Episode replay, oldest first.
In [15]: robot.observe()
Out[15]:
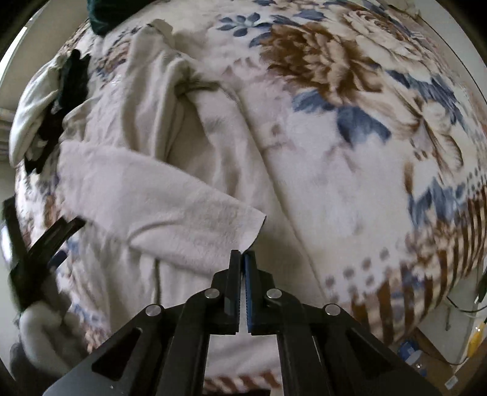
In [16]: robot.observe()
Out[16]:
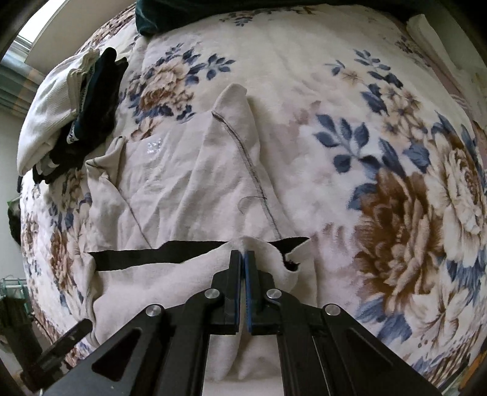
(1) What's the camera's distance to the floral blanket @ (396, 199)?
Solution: 154 millimeters
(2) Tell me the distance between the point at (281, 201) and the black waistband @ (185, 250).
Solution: 104 millimeters
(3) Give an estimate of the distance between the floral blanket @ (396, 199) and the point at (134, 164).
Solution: 329 millimeters
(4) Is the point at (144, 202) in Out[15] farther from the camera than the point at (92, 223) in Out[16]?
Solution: No
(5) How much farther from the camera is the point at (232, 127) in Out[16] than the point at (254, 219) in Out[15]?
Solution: 43 millimeters
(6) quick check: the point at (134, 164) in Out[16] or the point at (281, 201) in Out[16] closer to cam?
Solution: The point at (281, 201) in Out[16]
